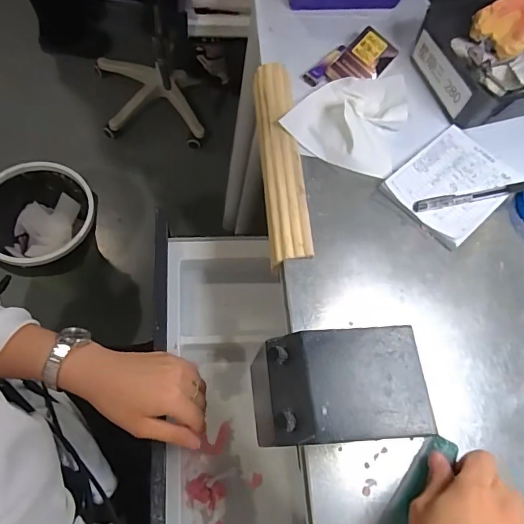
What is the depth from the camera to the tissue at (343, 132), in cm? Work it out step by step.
Edge pixels: (278, 121), (407, 121)
True span across the view ≈ 15.6 cm
Apparent span = 407 - 278 = 129 px
Focal length ≈ 430 px
Depth = focal length · true span / apparent span = 430 · 15.6 / 129 = 52.0 cm
